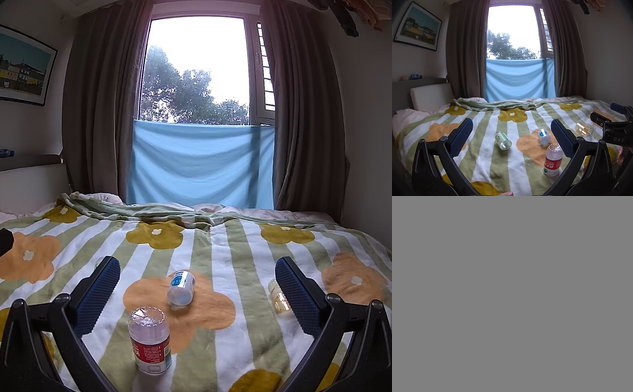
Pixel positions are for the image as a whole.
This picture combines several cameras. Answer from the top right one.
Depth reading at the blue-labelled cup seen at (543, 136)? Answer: approximately 406 mm
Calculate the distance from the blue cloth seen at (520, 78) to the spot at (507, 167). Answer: approximately 1194 mm
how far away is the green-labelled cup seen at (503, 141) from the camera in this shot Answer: approximately 385 mm
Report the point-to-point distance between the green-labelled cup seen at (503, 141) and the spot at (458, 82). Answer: approximately 1078 mm
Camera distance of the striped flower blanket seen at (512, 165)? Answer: approximately 281 mm
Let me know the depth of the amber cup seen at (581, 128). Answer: approximately 398 mm
